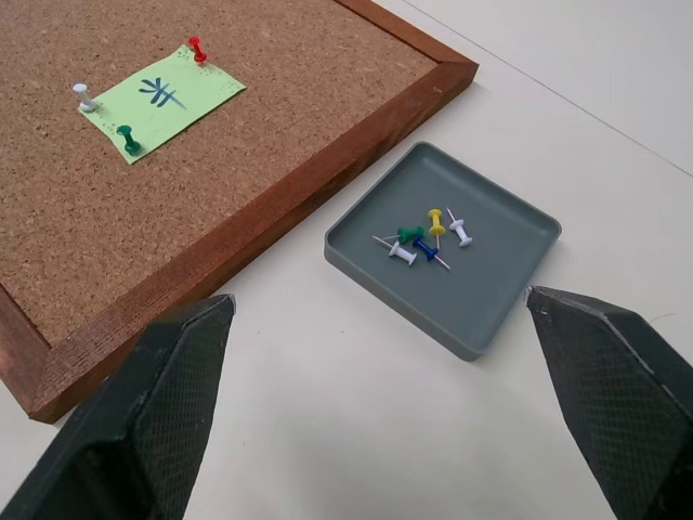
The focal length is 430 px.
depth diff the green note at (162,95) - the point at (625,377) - 169 mm.
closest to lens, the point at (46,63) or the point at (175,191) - The point at (175,191).
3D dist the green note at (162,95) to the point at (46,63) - 73 mm.
